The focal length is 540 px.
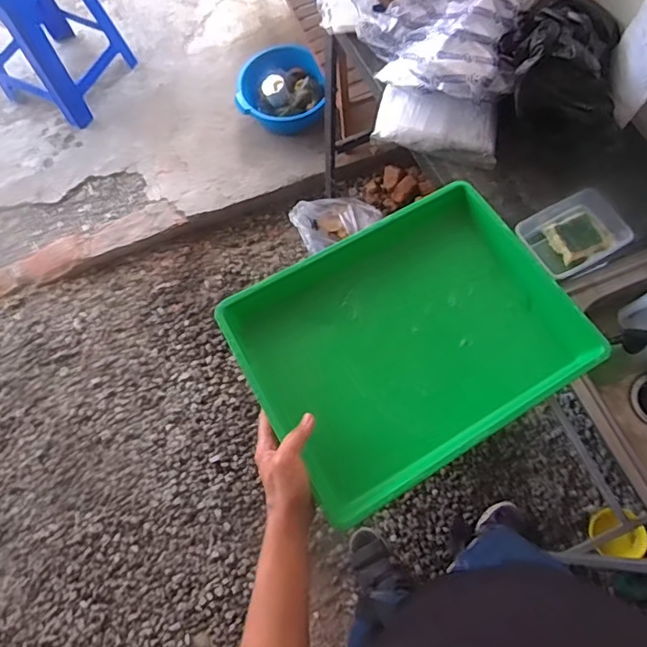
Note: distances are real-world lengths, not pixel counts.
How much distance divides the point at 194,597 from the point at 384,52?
1338 millimetres

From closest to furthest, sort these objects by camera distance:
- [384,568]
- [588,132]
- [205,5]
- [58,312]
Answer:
1. [588,132]
2. [384,568]
3. [58,312]
4. [205,5]

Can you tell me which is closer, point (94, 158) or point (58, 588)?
point (58, 588)

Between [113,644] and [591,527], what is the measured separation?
49.20 inches

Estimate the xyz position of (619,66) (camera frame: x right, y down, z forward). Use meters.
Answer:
(0.518, -0.451, 0.938)

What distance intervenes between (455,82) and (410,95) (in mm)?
84

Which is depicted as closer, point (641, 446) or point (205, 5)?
point (641, 446)

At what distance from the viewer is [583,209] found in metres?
0.888

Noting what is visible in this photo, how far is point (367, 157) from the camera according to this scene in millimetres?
1674

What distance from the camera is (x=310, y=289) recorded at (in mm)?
692

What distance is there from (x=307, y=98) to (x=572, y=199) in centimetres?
108.1

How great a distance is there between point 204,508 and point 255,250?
0.786 metres

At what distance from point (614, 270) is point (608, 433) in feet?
0.984

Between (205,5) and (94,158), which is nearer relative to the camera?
(94,158)

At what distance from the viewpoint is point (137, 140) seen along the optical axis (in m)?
1.780

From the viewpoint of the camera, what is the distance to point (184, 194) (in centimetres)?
169.2

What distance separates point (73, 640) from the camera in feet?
4.453

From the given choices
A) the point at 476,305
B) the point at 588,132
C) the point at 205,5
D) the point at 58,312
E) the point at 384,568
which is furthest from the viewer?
the point at 205,5

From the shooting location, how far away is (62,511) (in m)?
1.466

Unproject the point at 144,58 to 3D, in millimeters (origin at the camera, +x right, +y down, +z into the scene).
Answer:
(-643, -950, 1919)

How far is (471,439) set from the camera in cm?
60.6

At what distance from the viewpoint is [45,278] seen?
1.675 meters

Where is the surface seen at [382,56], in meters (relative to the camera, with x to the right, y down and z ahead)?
(0.104, -0.472, 0.947)
